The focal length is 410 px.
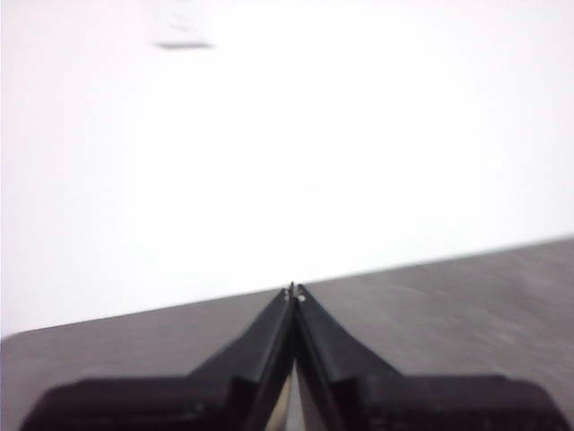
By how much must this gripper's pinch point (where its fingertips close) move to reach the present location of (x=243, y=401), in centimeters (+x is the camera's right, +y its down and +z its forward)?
(-0.9, -0.1, -5.9)

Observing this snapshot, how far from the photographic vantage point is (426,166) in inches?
32.90

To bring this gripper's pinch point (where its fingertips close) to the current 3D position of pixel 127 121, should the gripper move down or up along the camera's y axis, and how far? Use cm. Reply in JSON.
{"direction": "up", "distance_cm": 18.4}

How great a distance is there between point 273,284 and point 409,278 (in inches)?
11.22

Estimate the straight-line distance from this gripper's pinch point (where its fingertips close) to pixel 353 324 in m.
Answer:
0.627

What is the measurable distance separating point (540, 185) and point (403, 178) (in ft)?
1.140

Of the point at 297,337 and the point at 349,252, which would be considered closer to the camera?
the point at 297,337

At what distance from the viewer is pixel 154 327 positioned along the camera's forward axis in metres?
0.736

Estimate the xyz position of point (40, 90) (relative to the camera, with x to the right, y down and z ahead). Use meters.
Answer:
(-0.385, -0.192, 0.623)

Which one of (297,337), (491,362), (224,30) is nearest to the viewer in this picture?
(297,337)

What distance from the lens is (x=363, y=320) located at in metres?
0.731

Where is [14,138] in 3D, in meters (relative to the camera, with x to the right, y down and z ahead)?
(-0.433, -0.120, 0.634)

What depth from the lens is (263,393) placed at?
7.9cm

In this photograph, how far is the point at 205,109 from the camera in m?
0.693

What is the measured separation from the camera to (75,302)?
74.0 centimetres

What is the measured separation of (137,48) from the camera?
2.095 feet

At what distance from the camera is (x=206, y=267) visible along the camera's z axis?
78.2 cm

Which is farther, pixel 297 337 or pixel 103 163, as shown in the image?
pixel 103 163

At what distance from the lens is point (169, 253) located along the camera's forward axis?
755 mm

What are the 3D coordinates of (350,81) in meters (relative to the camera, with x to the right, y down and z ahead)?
(0.103, -0.245, 0.742)

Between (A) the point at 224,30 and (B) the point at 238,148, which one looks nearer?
(A) the point at 224,30

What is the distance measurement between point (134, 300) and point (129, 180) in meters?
0.229

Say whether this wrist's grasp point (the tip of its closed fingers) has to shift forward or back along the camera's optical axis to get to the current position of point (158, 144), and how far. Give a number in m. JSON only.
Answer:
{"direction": "forward", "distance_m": 0.568}

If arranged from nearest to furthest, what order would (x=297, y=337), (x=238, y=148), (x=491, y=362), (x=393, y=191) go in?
(x=297, y=337) → (x=491, y=362) → (x=238, y=148) → (x=393, y=191)

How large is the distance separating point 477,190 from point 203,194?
1.910ft

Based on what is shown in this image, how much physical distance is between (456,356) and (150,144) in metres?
0.600

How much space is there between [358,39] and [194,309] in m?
0.583
